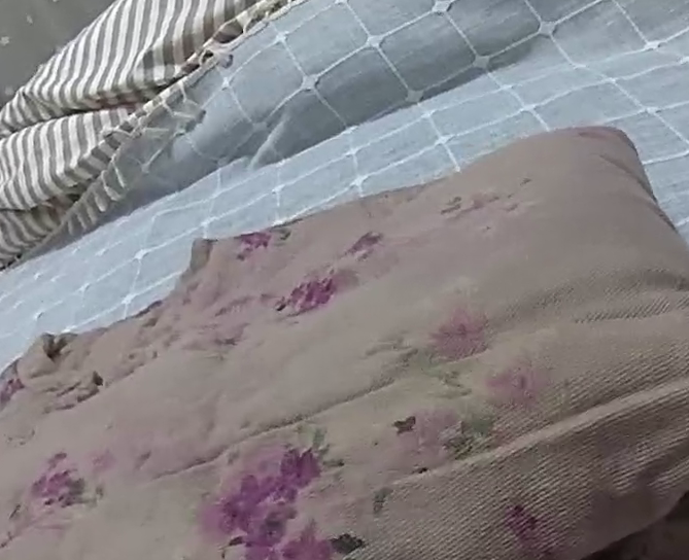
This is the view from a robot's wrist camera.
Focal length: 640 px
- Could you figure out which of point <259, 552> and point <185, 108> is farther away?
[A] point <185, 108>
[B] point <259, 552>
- [A] point <185, 108>
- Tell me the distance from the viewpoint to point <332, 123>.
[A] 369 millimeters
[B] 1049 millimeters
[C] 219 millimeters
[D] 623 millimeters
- [D] 623 millimeters
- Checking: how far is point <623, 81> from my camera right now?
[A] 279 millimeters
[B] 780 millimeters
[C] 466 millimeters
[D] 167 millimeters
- [C] 466 millimeters
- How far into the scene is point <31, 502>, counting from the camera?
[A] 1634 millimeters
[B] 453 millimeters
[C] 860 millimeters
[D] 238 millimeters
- [D] 238 millimeters
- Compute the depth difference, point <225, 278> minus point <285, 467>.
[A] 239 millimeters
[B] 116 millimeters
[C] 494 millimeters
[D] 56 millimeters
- [A] 239 millimeters
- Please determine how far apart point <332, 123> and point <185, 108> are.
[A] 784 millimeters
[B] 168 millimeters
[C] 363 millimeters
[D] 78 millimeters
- [B] 168 millimeters
